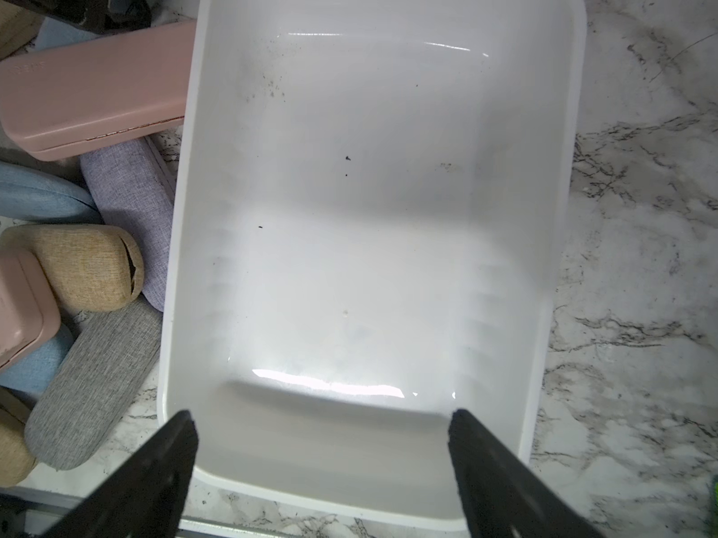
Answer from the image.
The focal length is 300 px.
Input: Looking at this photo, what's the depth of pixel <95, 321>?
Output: roughly 23.2 centimeters
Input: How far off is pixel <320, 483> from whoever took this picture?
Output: roughly 21.6 centimeters
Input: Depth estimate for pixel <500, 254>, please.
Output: roughly 26.3 centimeters
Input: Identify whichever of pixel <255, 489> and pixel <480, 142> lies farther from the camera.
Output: pixel <480, 142>
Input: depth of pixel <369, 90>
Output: roughly 26.0 centimeters
